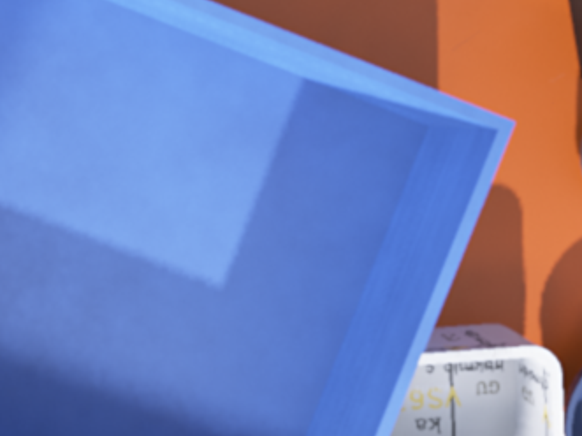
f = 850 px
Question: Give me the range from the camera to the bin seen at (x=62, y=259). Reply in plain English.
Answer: The depth of the bin seen at (x=62, y=259) is 43.0cm.

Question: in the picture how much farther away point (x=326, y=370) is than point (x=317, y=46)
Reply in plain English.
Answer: Along the optical axis, point (x=326, y=370) lies beyond point (x=317, y=46) by 10.9cm.

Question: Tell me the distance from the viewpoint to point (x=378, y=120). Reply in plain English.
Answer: The depth at point (x=378, y=120) is 45.0cm.

